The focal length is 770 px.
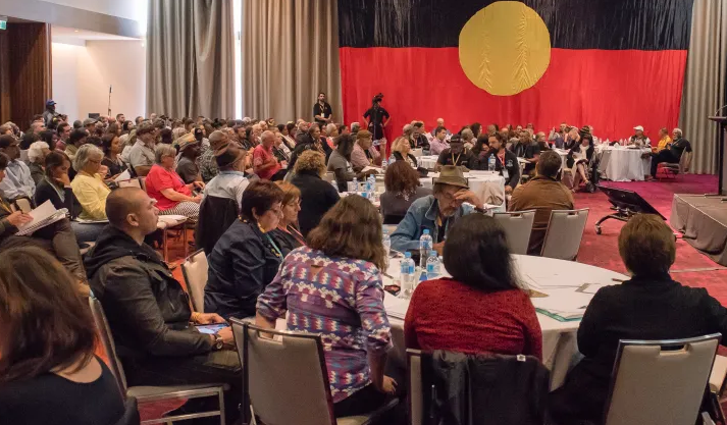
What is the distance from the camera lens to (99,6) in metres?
17.0

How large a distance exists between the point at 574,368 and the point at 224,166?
3.55 meters

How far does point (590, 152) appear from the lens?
1434 cm

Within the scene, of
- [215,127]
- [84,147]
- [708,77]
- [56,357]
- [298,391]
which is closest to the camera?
[56,357]

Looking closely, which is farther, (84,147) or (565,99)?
(565,99)

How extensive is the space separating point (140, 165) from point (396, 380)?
6.40 meters

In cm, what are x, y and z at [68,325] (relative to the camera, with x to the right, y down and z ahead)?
(-66, 25, 178)

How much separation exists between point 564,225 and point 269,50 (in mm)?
14212

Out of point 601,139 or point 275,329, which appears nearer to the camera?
point 275,329

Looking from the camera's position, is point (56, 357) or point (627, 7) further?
point (627, 7)

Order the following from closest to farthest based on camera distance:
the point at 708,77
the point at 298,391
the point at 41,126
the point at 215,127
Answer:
the point at 298,391
the point at 41,126
the point at 215,127
the point at 708,77

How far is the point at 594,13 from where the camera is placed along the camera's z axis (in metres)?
17.0

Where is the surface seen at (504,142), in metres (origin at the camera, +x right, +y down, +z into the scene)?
(2.13, -1.07, 11.50)

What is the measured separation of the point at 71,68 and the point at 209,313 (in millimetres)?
16985

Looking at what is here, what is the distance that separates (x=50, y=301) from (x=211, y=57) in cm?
1777

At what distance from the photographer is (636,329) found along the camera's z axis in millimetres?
2635

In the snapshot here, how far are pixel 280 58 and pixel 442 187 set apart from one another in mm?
14750

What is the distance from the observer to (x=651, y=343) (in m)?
2.45

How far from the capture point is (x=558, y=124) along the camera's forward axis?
17732mm

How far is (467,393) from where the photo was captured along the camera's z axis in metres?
2.32

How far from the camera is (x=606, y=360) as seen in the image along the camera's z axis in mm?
2700

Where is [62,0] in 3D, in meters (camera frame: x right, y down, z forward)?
(-6.04, -4.27, 15.49)

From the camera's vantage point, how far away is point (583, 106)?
690 inches
